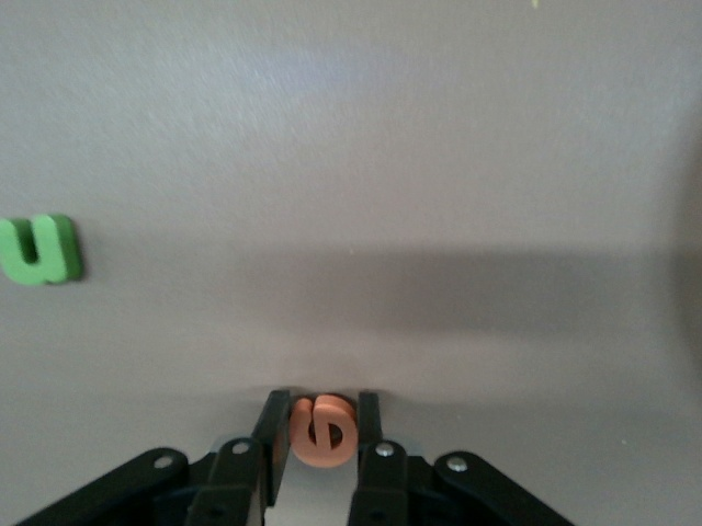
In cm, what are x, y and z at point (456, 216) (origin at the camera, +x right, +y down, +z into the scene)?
(3.6, -1.7, 14.8)

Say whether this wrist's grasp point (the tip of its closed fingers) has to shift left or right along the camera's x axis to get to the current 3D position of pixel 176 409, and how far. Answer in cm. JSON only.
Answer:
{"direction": "left", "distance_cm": 5.8}

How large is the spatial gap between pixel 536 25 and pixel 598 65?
24 millimetres

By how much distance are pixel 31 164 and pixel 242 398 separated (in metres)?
0.114

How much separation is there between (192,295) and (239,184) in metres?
0.045

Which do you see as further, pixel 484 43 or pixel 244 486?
pixel 484 43

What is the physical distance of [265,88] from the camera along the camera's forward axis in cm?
14.3

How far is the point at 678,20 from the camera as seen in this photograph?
0.136 meters

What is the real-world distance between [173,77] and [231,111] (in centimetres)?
2.3

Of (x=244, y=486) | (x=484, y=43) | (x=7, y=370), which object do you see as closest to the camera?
(x=244, y=486)

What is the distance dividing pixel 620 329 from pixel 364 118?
0.119 meters

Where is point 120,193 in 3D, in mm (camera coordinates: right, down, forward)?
(-84, -26, 151)

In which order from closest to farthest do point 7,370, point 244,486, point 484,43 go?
point 244,486 < point 484,43 < point 7,370

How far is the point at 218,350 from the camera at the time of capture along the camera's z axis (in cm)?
16.0

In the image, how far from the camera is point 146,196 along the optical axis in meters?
0.151

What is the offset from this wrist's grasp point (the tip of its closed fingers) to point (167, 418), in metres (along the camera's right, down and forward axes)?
(-0.062, 0.000, 0.001)

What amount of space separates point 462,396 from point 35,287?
0.543 feet

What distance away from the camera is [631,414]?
15.9 centimetres

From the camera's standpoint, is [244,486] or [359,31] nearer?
[244,486]

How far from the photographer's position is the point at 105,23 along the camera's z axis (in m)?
0.141

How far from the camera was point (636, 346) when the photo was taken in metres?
0.154

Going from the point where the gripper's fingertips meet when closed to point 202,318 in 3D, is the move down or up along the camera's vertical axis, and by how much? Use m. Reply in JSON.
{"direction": "up", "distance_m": 0.040}

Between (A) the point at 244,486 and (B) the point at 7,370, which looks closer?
(A) the point at 244,486

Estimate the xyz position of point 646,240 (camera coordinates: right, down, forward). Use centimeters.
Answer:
(10.3, -0.9, 14.8)

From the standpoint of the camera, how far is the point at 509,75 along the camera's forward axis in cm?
14.0

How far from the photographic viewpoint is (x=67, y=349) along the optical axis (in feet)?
0.530

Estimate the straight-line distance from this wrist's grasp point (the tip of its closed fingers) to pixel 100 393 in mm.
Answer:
89
